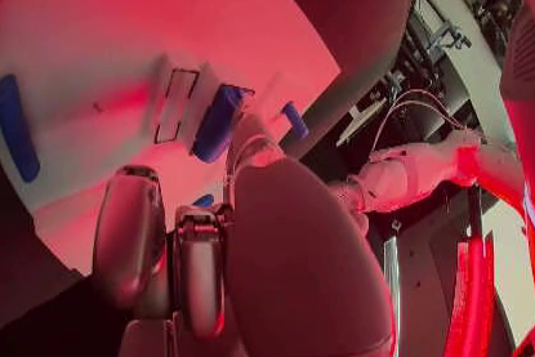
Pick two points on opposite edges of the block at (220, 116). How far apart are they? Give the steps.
Actual span ~ 6.1 cm
Endpoints: (205, 161), (232, 85)
Span in the image = sqrt((232 - 205)**2 + (161 - 85)**2) = 81 px
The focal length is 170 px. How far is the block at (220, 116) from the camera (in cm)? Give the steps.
Distance from the camera = focal length * actual span / span in the image = 170 * 6.1 / 81 = 12.8 cm
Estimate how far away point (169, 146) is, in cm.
15.1
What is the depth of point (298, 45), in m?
0.151
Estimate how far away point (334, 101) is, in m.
0.387
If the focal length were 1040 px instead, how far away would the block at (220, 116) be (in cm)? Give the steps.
Distance from the camera = focal length * actual span / span in the image = 1040 * 6.1 / 81 = 78.3 cm
